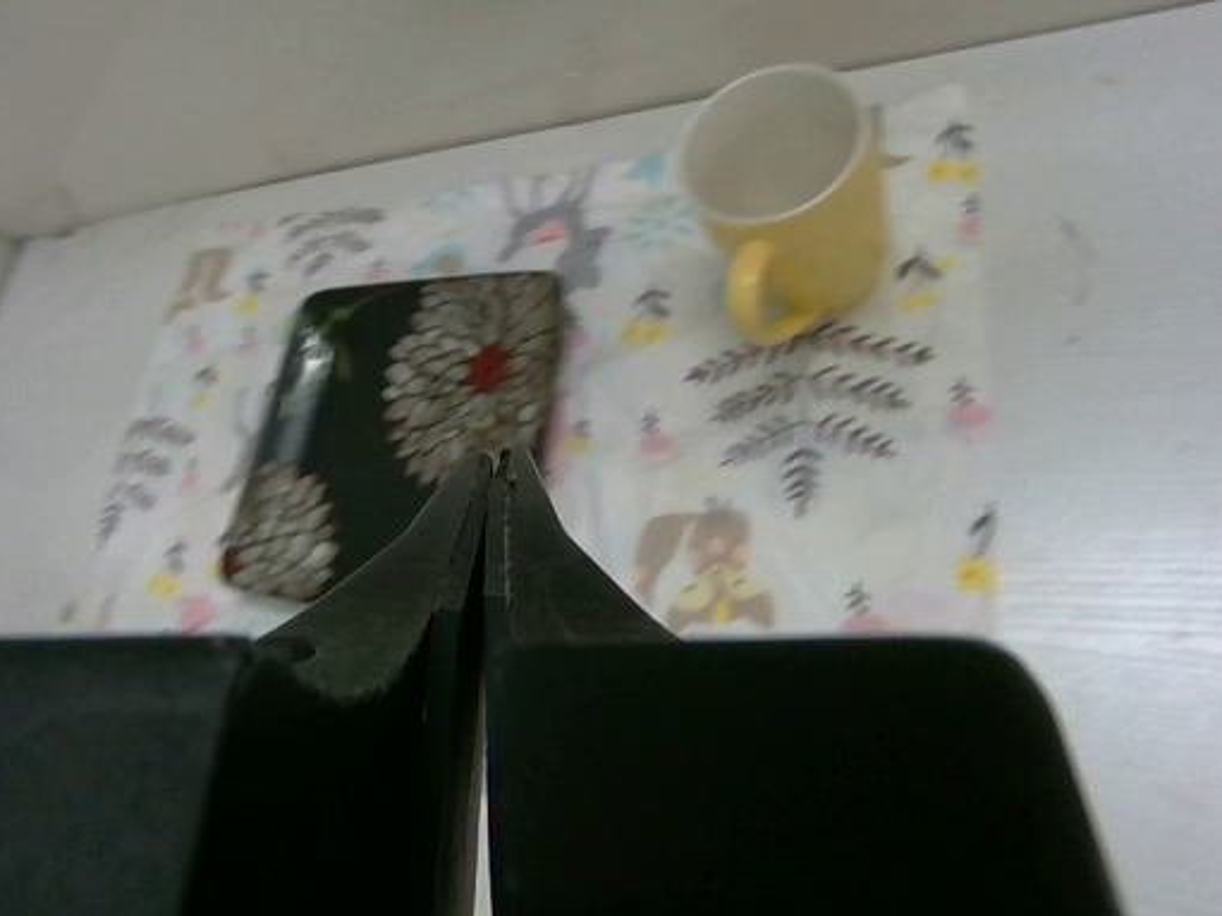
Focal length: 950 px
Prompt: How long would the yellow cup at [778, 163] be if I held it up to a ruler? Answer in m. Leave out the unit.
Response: 0.113

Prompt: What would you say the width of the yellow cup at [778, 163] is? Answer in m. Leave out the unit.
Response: 0.074

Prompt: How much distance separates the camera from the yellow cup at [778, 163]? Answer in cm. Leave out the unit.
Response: 41.8

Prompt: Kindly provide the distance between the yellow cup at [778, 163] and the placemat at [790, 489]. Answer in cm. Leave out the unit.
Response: 14.4

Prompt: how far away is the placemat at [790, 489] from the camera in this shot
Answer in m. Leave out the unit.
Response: 0.419

